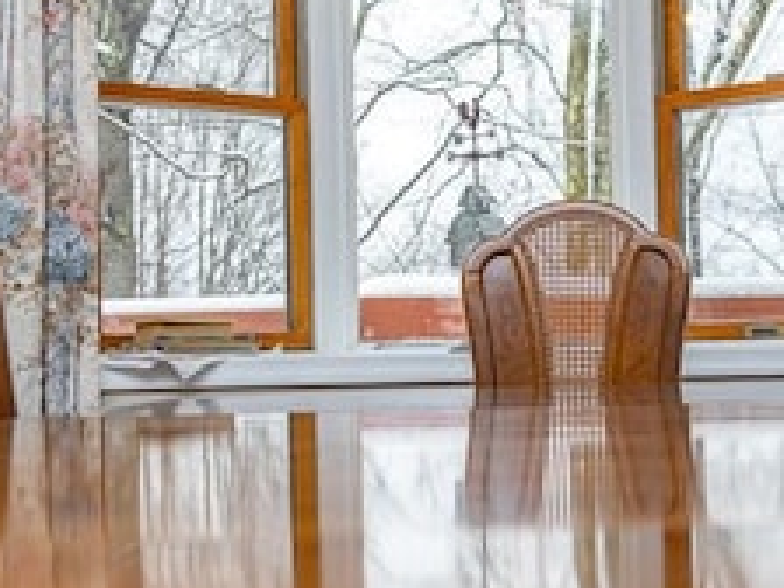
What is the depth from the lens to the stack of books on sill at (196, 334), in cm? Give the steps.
Edge pixels: (131, 335), (261, 338)
Actual span parallel to the image plane: about 31.6 cm
Span in the image = sqrt((261 - 131)^2 + (338 - 335)^2) = 130 px
Focal length: about 1480 px
Depth = focal length * actual span / span in the image = 1480 * 31.6 / 130 = 359.8 cm
